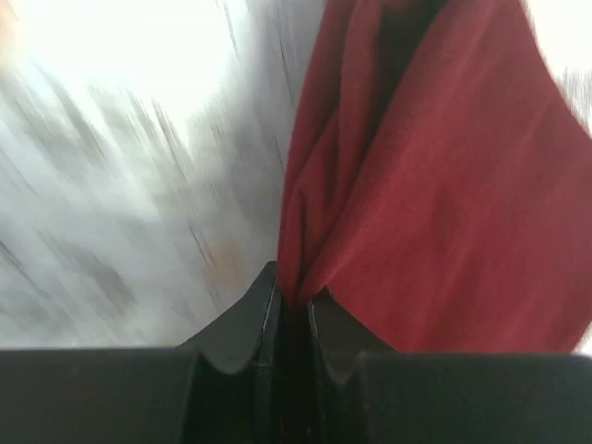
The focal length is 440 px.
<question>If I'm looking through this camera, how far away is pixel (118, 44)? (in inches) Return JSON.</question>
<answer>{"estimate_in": 4.8}</answer>
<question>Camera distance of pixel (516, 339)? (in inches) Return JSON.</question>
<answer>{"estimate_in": 9.9}</answer>
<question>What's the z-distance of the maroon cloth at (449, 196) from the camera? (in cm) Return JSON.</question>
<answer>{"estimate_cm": 19.3}</answer>
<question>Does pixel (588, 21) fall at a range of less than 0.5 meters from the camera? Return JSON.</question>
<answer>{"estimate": true}</answer>
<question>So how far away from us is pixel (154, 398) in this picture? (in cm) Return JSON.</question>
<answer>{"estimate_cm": 3.4}</answer>
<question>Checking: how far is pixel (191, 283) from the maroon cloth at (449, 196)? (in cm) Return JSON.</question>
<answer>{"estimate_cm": 11.7}</answer>
